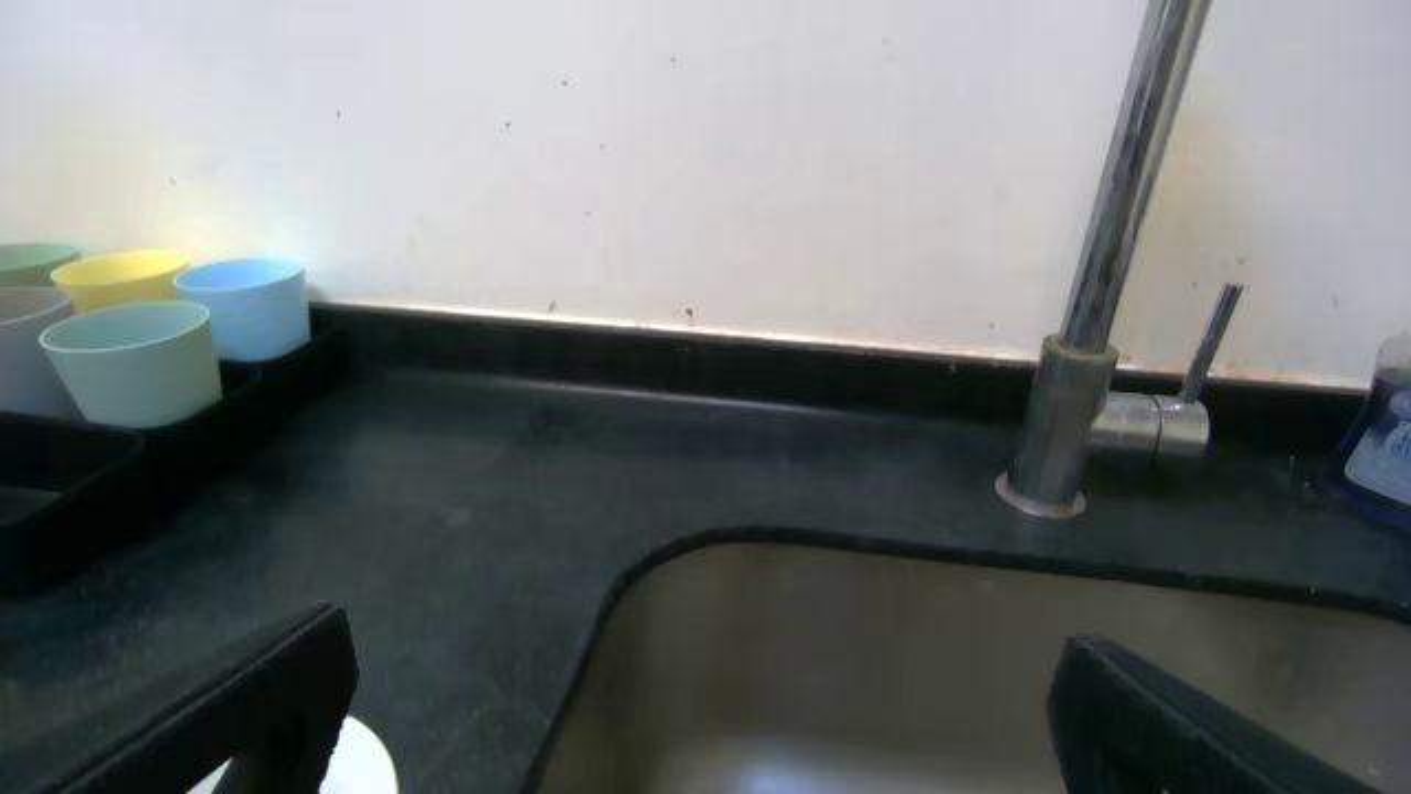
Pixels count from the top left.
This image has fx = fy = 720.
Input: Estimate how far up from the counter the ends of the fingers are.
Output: I'd estimate 16.0cm.
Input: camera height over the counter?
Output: It's 23.7cm up.
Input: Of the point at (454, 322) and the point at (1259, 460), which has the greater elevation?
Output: It's the point at (454, 322).
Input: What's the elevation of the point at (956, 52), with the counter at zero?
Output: Its height is 22.3cm.
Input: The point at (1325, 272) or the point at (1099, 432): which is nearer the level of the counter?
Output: The point at (1099, 432) is lower.
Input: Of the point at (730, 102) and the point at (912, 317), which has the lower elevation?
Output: The point at (912, 317) is lower.
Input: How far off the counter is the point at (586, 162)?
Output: It's 15.3cm up.
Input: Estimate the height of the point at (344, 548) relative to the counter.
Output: Its height is 0.0cm.
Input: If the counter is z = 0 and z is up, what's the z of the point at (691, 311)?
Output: Its height is 5.7cm.
